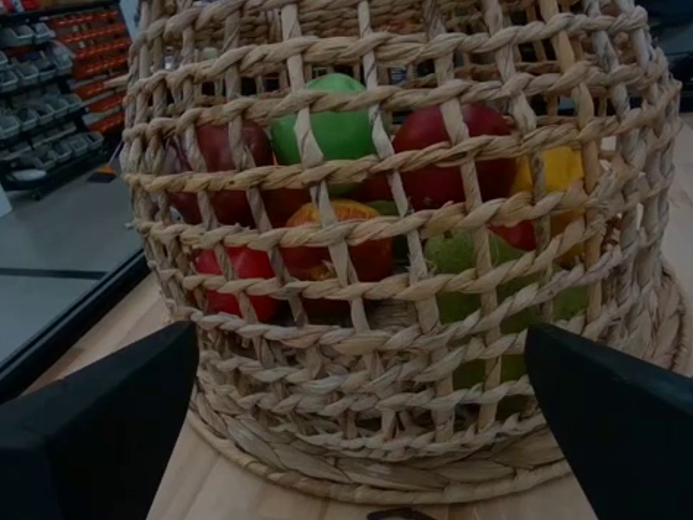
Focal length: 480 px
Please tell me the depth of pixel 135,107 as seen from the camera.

22.6 cm

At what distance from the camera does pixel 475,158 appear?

17.0 cm

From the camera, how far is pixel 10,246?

317.9 cm

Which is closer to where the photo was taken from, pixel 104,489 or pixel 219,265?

pixel 104,489

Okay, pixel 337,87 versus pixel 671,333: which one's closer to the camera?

pixel 337,87

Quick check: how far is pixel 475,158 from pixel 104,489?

14.9 cm

